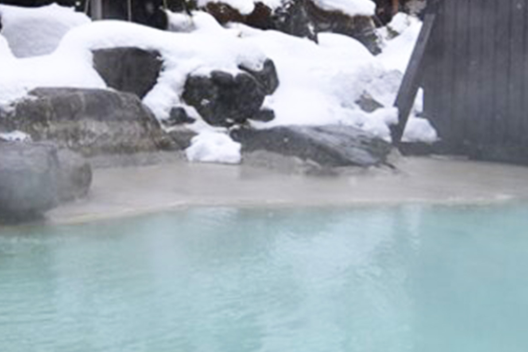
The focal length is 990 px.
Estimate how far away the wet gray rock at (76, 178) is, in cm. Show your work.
Edge pixels: (64, 147), (68, 201)
Actual size ≈ 37.8 cm
Apparent size = √((68 − 64)² + (201 − 147)²) = 54 px
Distance from the camera = focal length × actual size ÷ apparent size = 990 × 37.8 ÷ 54 = 693.0 cm
